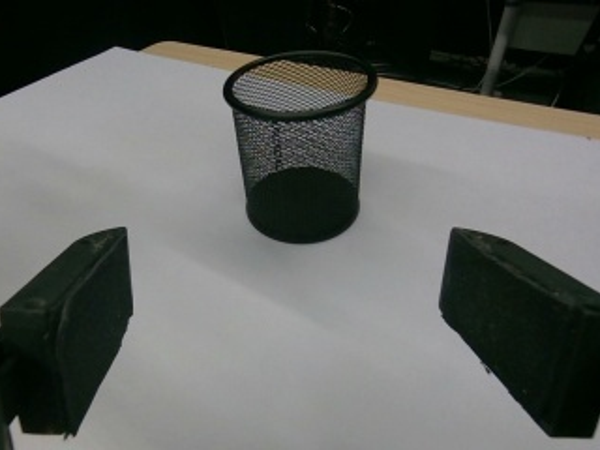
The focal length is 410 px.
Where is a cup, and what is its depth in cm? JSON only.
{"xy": [300, 149], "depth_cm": 22.6}
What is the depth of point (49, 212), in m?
0.333
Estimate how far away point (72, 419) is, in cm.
6.7
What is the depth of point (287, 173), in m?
0.240
